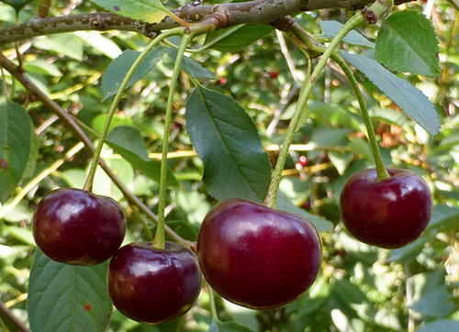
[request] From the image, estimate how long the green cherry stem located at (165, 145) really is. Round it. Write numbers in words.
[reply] Four centimetres
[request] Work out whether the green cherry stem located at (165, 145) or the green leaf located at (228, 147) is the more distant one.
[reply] The green leaf
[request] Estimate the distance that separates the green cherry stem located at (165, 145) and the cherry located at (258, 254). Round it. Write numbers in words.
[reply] Three centimetres
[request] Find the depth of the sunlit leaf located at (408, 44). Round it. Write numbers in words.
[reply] Sixteen centimetres
